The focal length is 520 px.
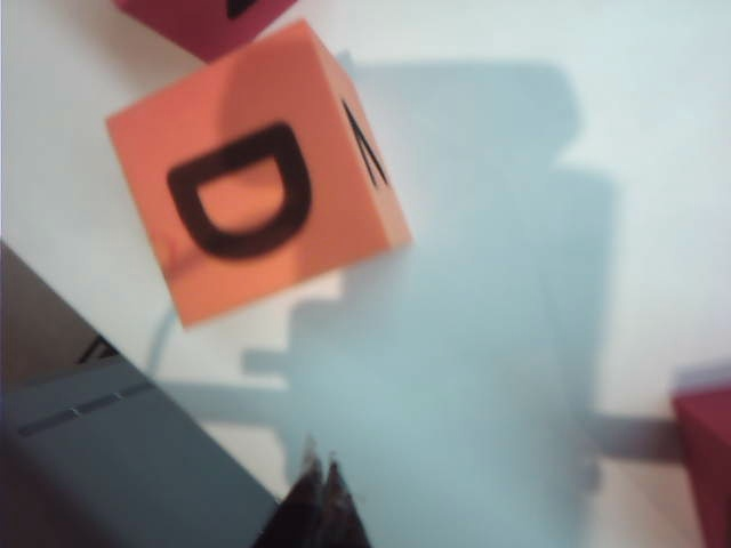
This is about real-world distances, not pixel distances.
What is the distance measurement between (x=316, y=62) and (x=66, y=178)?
0.113 m

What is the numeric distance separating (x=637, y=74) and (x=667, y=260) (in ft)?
0.172

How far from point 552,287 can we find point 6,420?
0.460m

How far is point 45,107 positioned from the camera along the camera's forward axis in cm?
17.4

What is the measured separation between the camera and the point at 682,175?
0.145 meters

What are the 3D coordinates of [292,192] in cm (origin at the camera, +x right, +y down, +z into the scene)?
(-1.7, -1.7, 11.1)

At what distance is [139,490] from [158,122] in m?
0.452

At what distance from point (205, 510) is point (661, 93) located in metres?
0.517

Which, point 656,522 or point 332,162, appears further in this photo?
point 656,522

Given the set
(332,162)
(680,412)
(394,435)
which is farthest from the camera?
(394,435)

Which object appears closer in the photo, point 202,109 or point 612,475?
point 202,109

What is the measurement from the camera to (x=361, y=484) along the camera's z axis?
0.167 metres

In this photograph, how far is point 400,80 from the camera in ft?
0.508

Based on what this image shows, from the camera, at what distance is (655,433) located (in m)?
0.152

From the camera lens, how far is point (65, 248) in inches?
6.97

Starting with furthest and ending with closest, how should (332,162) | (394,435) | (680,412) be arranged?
(394,435) > (680,412) > (332,162)

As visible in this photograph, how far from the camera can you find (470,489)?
162mm

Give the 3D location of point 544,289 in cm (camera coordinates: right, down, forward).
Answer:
(5.1, 0.5, 15.3)

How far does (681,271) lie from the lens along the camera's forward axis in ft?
0.482

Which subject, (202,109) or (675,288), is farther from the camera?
(675,288)

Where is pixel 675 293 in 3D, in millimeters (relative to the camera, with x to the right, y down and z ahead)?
(86, 6, 147)

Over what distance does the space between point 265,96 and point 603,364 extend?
0.118m

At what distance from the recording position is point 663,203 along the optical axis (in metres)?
0.146
